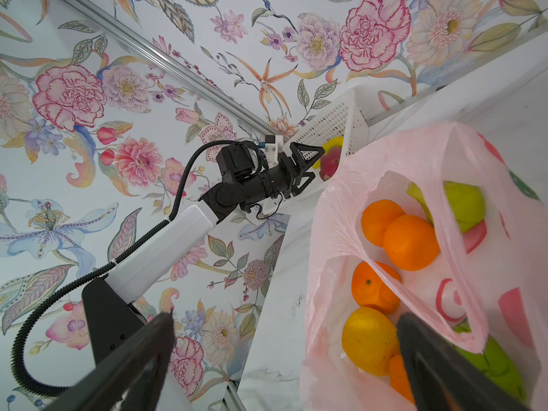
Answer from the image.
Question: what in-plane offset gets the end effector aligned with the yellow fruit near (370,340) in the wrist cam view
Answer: right 11.3 cm / down 20.7 cm

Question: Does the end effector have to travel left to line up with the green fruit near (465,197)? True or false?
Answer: false

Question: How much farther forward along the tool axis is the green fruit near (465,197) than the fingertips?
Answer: 20.0 cm

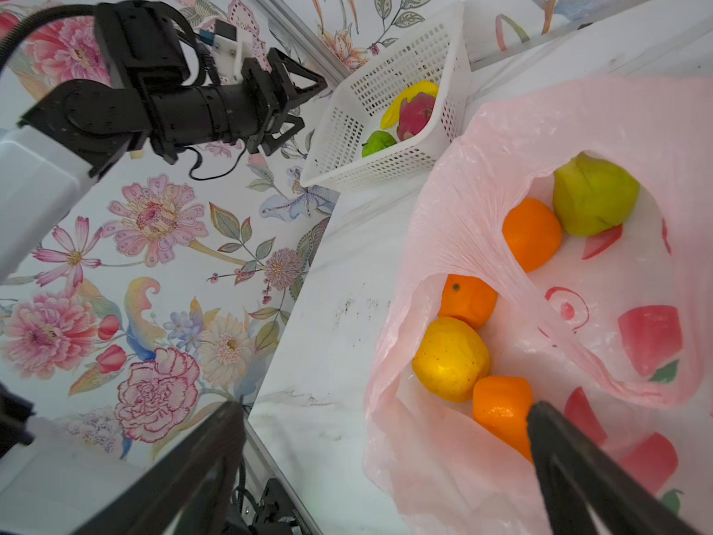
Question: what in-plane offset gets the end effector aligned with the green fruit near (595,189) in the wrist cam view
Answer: right 19.2 cm / up 0.3 cm

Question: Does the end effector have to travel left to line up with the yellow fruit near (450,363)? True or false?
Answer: false

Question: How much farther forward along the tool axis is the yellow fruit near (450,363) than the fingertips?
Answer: 16.1 cm

